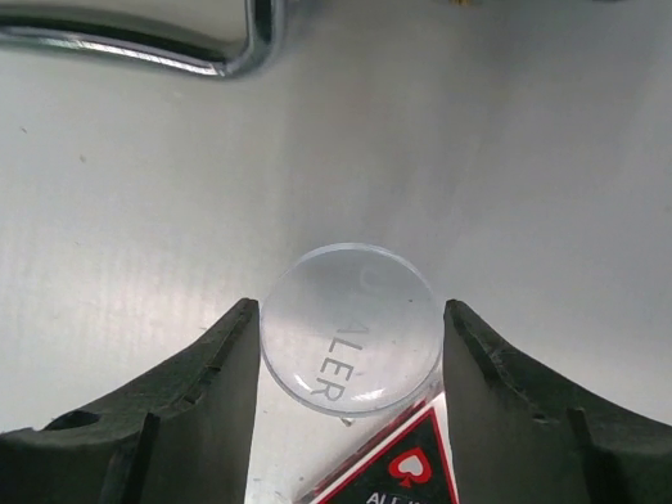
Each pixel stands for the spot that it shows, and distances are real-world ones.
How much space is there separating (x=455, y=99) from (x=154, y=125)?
88 mm

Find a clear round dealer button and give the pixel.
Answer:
(351,305)

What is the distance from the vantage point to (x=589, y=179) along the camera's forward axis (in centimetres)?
16.2

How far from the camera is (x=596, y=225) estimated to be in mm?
165

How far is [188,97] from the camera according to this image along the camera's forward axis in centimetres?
16.1

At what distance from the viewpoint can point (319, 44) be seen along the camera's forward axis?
15.5cm

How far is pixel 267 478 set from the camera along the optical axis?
0.194 metres

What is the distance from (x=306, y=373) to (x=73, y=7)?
4.76 inches

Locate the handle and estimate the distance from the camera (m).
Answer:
(68, 35), 0.153 m

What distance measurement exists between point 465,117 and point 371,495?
129 millimetres

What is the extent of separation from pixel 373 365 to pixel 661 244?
0.317 feet

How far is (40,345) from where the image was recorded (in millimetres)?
184

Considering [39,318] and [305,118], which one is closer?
[305,118]

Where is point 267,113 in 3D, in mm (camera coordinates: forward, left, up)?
(161, 20, 40)

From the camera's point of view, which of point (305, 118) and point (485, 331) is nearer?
point (485, 331)

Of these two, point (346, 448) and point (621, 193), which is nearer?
point (621, 193)

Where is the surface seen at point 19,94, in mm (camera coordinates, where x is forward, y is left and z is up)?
(163, 91, 46)

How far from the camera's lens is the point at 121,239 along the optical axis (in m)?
0.173

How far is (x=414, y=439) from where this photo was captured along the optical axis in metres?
0.184
